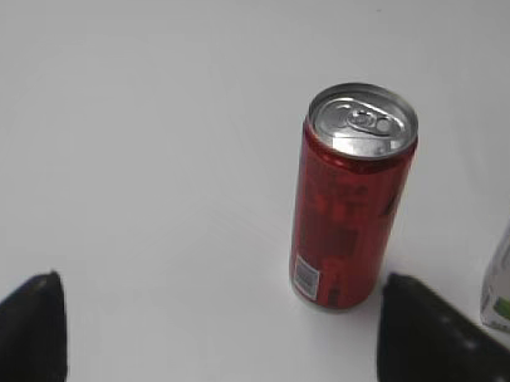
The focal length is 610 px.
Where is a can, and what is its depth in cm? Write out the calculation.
Pixel: (359, 130)
Opposite edges: (298, 181), (394, 209)
Apparent span = √((394 − 298)² + (209 − 181)²) = 100 px
Actual span ≈ 5.0 cm
Distance = focal length × actual span / apparent span = 610 × 5.0 / 100 = 30.5 cm
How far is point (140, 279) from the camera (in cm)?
38.5
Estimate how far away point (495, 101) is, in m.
0.51
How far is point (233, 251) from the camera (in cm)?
40.1
